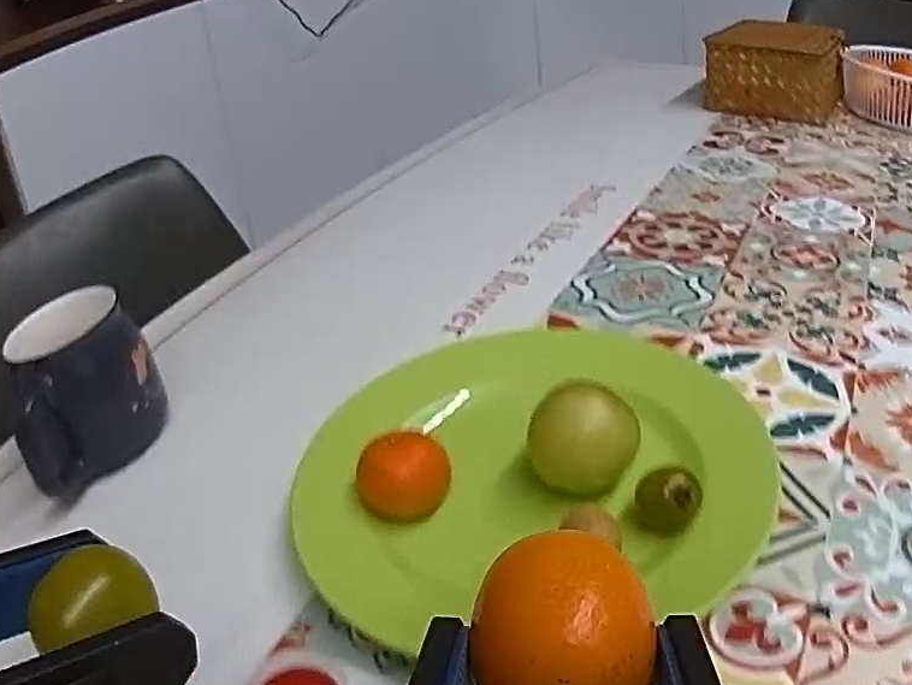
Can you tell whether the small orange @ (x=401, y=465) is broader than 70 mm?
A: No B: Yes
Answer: A
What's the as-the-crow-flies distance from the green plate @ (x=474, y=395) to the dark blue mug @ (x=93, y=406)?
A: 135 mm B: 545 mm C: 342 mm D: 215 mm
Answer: D
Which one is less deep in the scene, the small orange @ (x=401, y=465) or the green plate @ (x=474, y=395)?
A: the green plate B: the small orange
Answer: B
